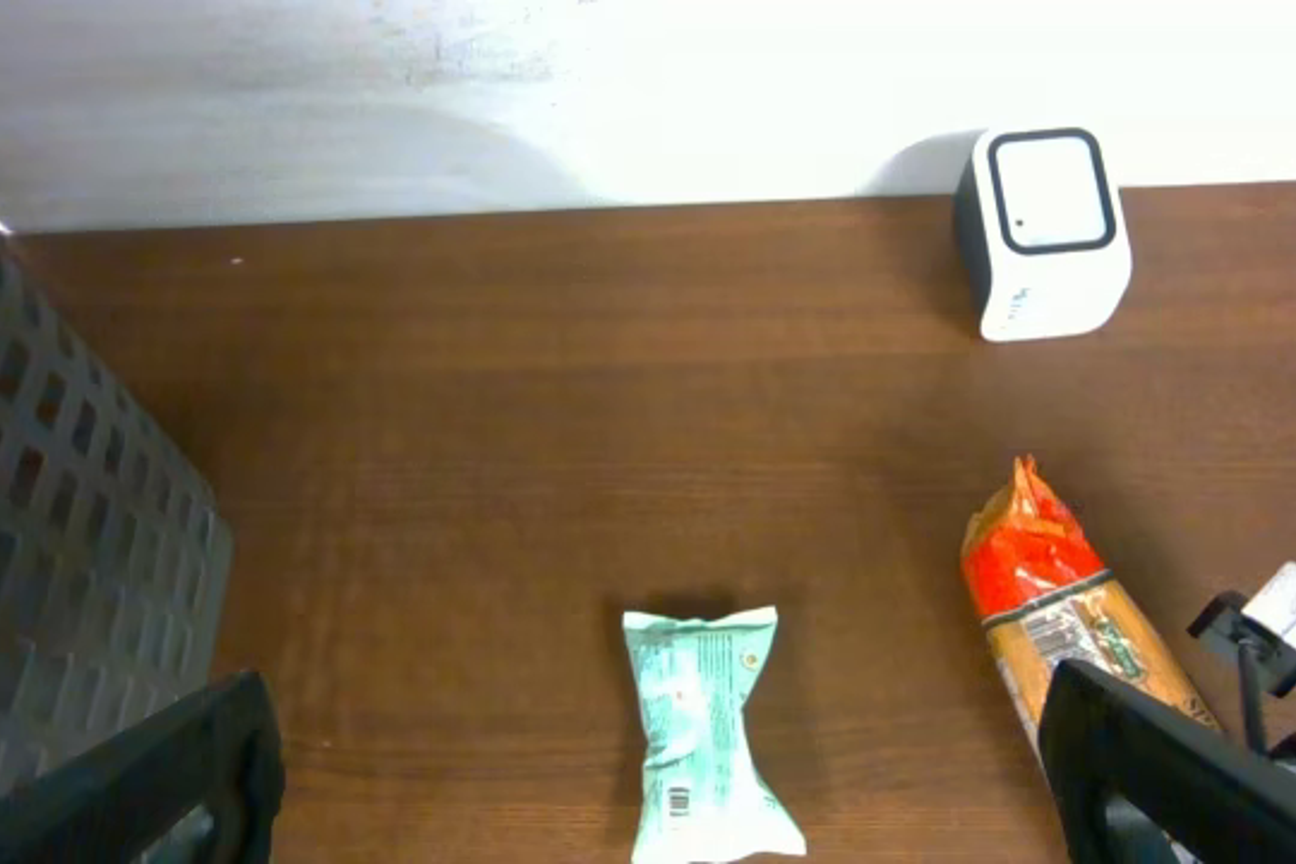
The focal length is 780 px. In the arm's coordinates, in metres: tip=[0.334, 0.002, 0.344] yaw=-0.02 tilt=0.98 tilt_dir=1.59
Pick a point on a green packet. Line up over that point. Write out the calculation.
Green packet: at (714, 814)
Where the gripper would land: (700, 843)
Offset right in the picture ≈ 0.008 m
Offset up in the picture ≈ 0.012 m
Picture right, in the arm's axes = (cos(yaw), sin(yaw)) = (cos(-0.02), sin(-0.02)) = (1.000, -0.020)
Picture up, in the arm's axes = (-sin(yaw), cos(yaw)) = (0.020, 1.000)
Move = offset right × picture right + offset up × picture up = 0.008 × (1.000, -0.020) + 0.012 × (0.020, 1.000) = (0.008, 0.012) m
Goal = tip + move = (0.334, 0.002) + (0.008, 0.012) = (0.342, 0.014) m
Distance to move = √(0.008² + 0.012²) = 0.014 m
Lined up before moving (within 0.02 m)? 0.014 < 0.02, so yes
